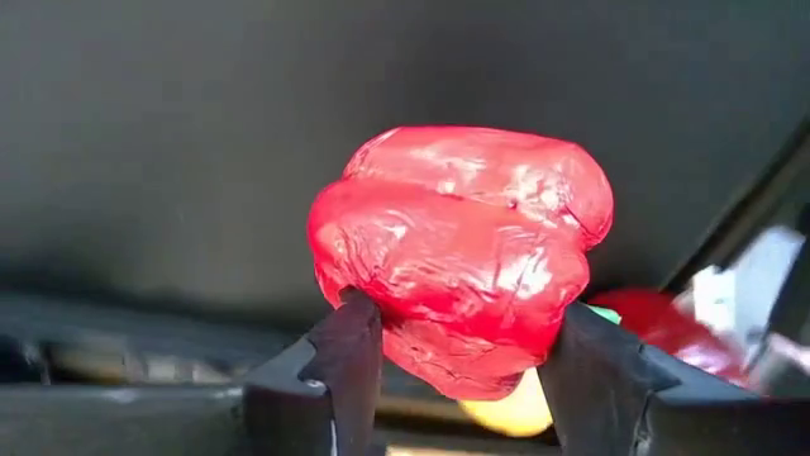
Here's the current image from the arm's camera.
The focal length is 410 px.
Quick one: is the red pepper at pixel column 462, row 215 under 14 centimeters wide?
Yes.
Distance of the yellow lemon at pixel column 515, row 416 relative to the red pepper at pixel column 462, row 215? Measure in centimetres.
About 15.0 centimeters.
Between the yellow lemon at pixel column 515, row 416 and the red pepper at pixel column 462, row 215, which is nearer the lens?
The red pepper.
